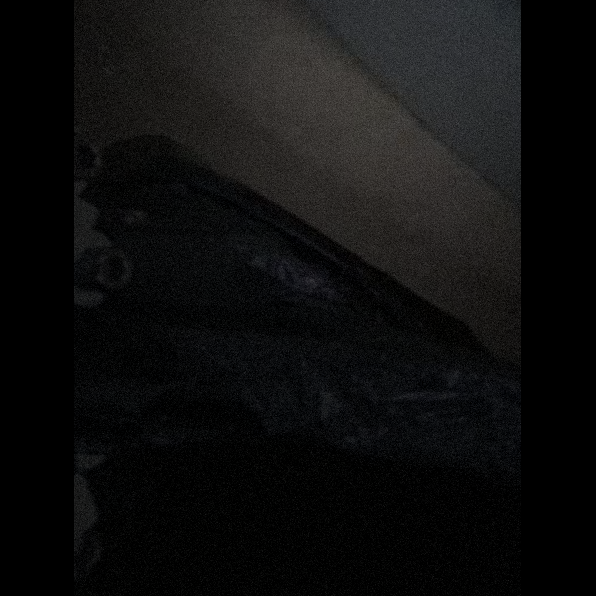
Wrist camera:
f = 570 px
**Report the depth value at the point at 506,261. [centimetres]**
~103.9 cm

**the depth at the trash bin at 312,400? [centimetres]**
~9.6 cm

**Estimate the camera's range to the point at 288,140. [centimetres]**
~68.7 cm

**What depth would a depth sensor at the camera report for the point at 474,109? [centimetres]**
~73.8 cm

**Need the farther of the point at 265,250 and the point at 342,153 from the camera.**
the point at 342,153

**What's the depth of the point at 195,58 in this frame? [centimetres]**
~58.8 cm

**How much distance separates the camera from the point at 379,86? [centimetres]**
~74.9 cm

